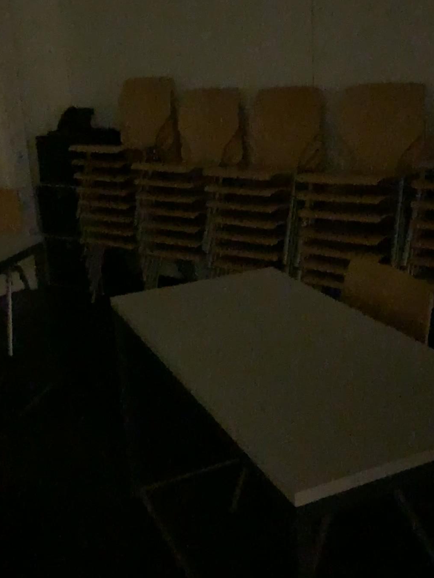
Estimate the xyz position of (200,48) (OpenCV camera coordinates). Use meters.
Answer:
(-0.10, -1.41, 3.96)

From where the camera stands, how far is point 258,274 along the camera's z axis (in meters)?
2.36

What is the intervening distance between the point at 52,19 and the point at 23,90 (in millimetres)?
517

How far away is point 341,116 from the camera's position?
344 cm

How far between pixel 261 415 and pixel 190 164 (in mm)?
2555

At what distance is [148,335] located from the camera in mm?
1937

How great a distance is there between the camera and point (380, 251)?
9.97 feet

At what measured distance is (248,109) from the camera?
377 cm

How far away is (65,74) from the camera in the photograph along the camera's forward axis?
4652 millimetres

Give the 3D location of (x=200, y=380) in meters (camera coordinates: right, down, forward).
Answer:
(-0.04, 0.21, 1.64)

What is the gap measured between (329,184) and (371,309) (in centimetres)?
118

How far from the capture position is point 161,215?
3.84 metres

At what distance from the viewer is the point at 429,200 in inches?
111

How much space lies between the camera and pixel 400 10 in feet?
10.3

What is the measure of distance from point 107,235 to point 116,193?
295mm

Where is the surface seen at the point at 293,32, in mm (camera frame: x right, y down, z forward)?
(403, -1343, 3522)

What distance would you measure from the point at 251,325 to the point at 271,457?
2.17ft
